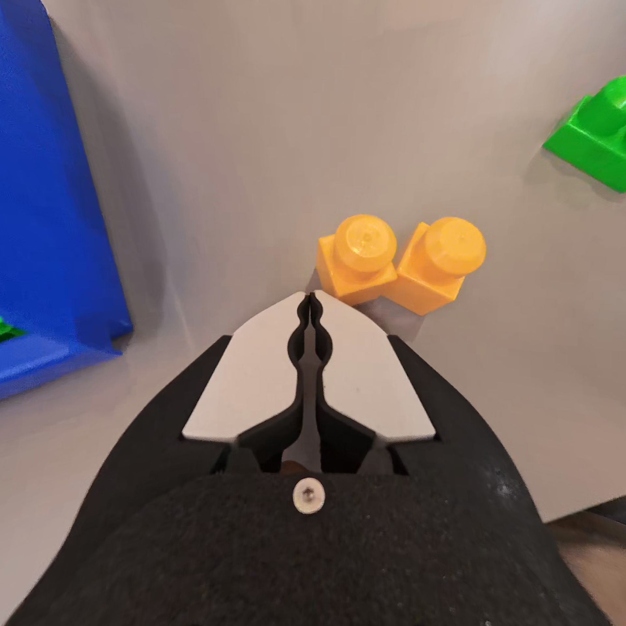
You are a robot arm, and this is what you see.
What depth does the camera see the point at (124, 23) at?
20.2 cm
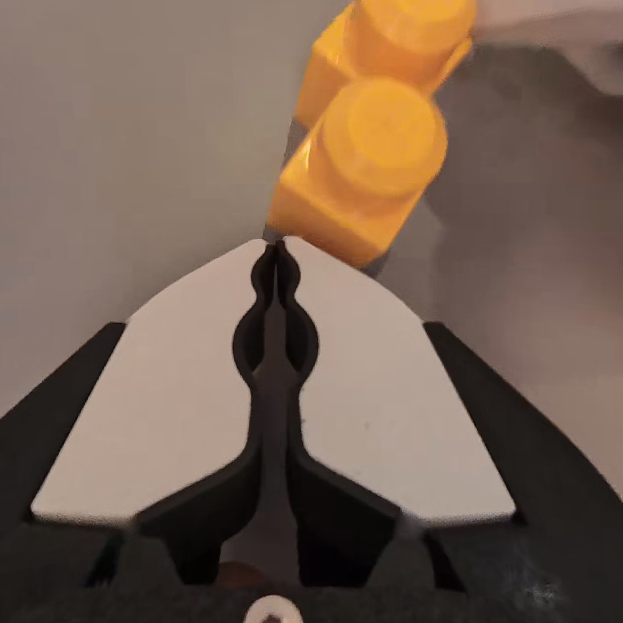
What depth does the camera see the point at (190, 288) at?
10.3 cm
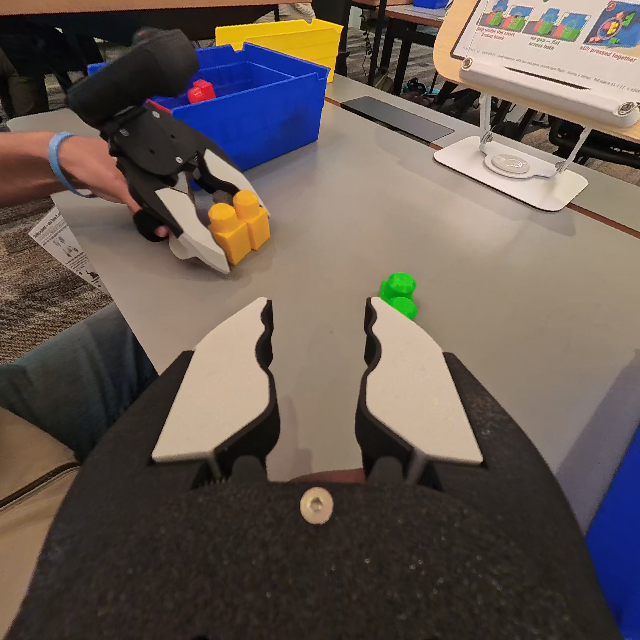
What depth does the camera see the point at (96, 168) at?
26.1 cm
